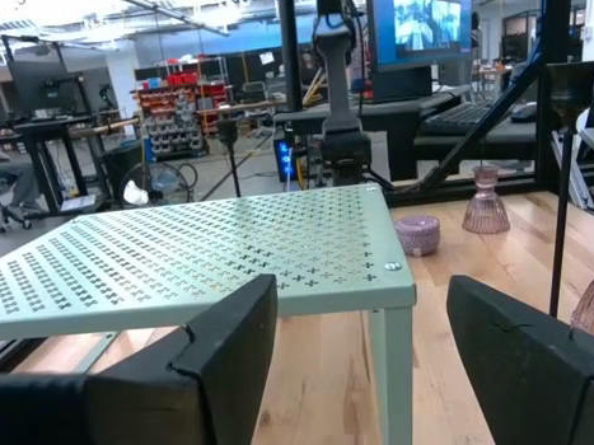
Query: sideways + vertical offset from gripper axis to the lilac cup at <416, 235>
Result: The gripper should go 102 mm to the right and 140 mm down.
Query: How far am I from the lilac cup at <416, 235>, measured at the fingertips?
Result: I estimate 425 mm.
